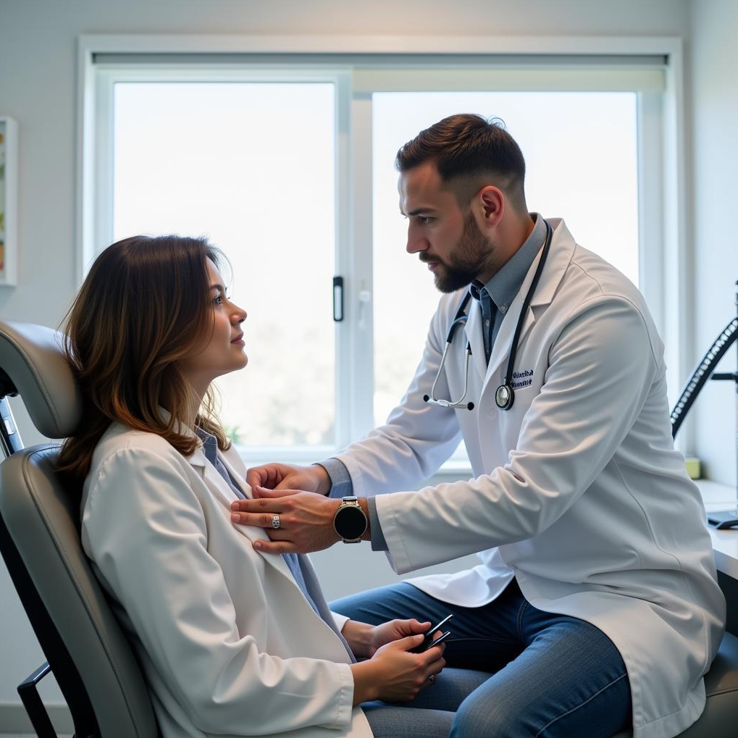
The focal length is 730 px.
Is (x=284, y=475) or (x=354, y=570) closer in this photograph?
(x=284, y=475)

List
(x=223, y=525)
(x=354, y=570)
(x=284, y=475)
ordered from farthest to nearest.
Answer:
(x=354, y=570)
(x=284, y=475)
(x=223, y=525)

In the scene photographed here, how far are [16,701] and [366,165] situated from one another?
206 cm

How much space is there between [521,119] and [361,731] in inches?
80.5

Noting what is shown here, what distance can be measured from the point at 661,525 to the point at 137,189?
1987 millimetres

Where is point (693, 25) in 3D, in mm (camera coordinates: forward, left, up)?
(2338, -1045, 1105)

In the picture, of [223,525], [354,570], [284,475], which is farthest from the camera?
[354,570]

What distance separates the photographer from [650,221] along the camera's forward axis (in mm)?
2475

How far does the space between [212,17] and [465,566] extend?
1937mm

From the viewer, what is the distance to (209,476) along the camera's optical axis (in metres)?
1.13

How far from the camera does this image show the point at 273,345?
2490mm

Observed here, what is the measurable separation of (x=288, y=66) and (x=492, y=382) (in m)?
1.44

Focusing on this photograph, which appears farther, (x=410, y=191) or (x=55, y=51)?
(x=55, y=51)

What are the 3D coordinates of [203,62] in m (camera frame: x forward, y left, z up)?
(2.32, 0.53, 0.98)

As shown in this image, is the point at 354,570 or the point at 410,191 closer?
the point at 410,191

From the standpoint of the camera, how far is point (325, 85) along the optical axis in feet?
8.10

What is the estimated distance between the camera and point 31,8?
2.31m

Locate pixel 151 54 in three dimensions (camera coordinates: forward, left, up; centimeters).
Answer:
(233, 70, 101)

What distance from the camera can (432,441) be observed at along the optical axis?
170cm

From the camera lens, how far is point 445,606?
1.48 metres

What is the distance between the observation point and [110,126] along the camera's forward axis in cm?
245

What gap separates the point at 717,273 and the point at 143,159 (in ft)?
6.27

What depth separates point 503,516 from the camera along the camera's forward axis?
47.3 inches
